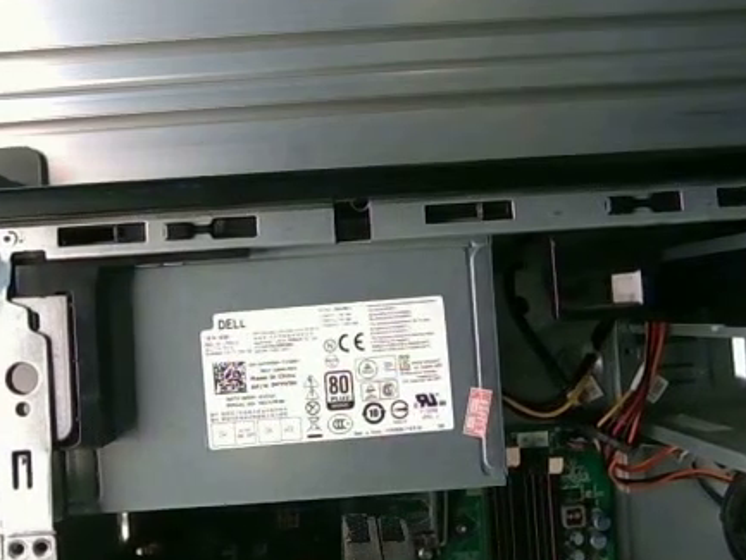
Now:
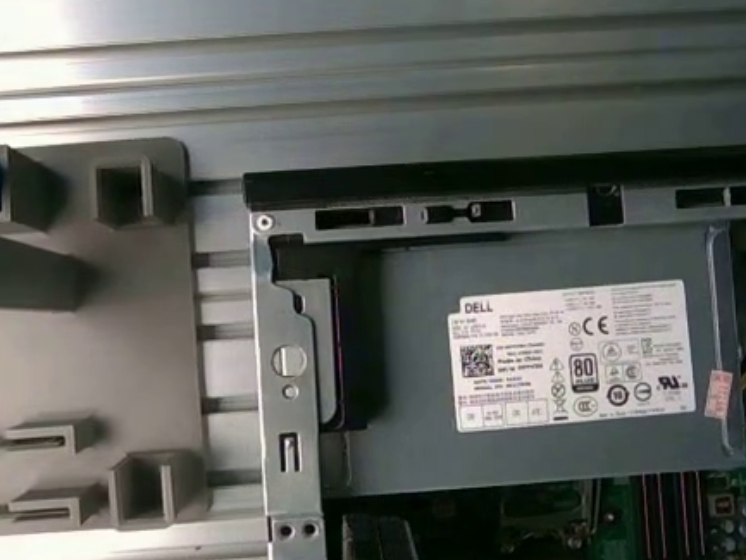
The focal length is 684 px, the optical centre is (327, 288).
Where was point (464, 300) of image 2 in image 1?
[217, 317]
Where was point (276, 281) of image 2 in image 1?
[12, 298]
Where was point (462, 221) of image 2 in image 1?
[204, 237]
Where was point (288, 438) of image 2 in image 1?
[21, 456]
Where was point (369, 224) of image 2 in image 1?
[113, 241]
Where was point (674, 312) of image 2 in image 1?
[433, 328]
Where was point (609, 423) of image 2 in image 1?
[364, 440]
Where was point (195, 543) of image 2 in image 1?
hidden
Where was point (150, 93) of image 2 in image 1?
[10, 102]
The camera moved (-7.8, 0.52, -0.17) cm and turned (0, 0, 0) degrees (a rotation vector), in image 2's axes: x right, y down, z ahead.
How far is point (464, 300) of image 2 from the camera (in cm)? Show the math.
Same point in image 1: (217, 317)
Lens distortion: small
With the camera's turn undone = (217, 317) rotated by (0, 0, 0) degrees = (217, 317)
Parallax in x = 217 − 464 = -247 px
Pixels from centre = 217 − 327 = -110 px
Depth = (focal length × move right − pixels from centre × move ahead) ÷ parallax = (684 × (-7.8) − (-110) × (-0.17)) ÷ (-247) = (-5335.2 − 18.7) ÷ (-247) = -5353.9 ÷ (-247) = 21.7 cm
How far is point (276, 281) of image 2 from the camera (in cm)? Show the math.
Same point in image 1: (12, 298)
Lens distortion: small
With the camera's turn undone = (12, 298) rotated by (0, 0, 0) degrees = (12, 298)
Parallax in x = 12 − 276 = -264 px
Pixels from centre = 12 − 327 = -315 px
Depth = (focal length × move right − pixels from centre × move ahead) ÷ parallax = (684 × (-7.8) − (-315) × (-0.17)) ÷ (-264) = (-5335.2 − 53.55) ÷ (-264) = -5388.75 ÷ (-264) = 20.4 cm
